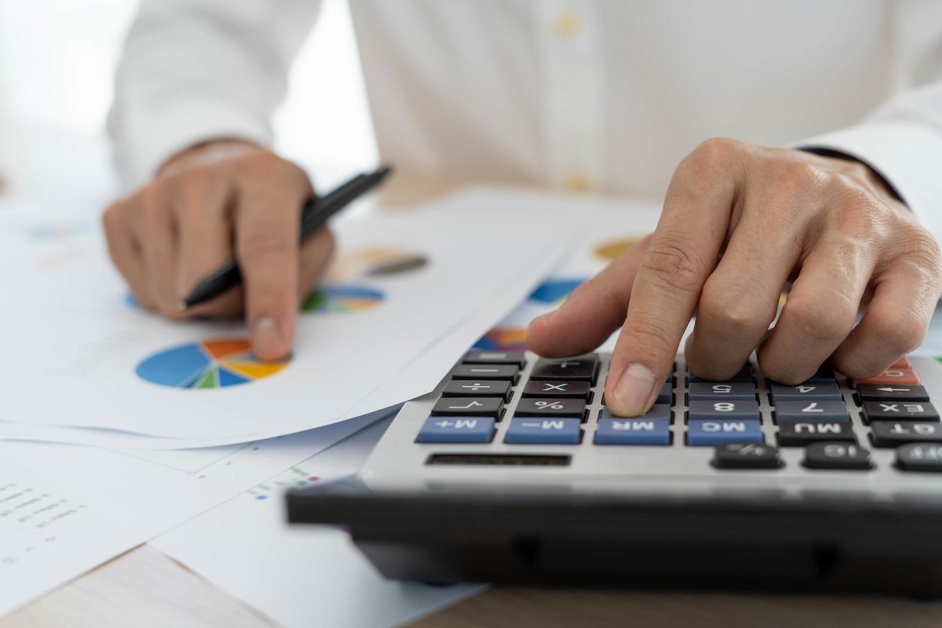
**Question:** Is the black calculator key at 814,432 further away from the camera than the black pen? Return a boolean.
**Answer:** false

**Question:** Is the red calculator key at 892,377 further away from the camera than the shirt cuff at 178,134? Return a boolean.
**Answer:** false

**Question:** Is the point at 276,193 further away from the camera than the point at 588,300? Return a boolean.
**Answer:** true

**Question:** Is the point at 430,524 further away from the camera than the point at 693,284? Return a boolean.
**Answer:** false

